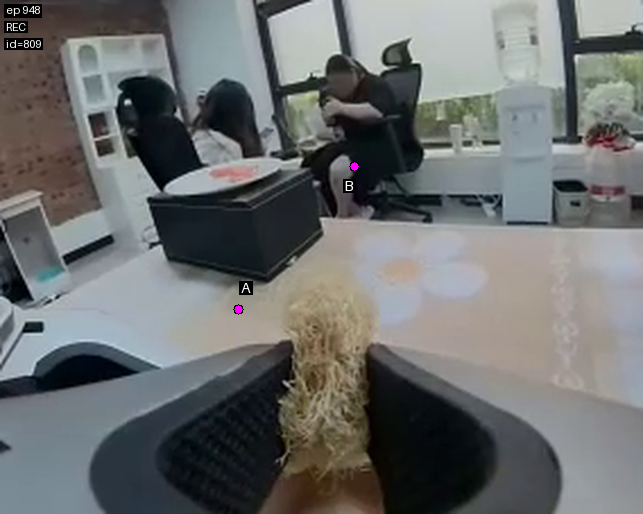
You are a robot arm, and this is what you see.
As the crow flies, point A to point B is 1.79 meters.
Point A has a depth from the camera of 0.36 meters.
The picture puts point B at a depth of 2.02 meters.
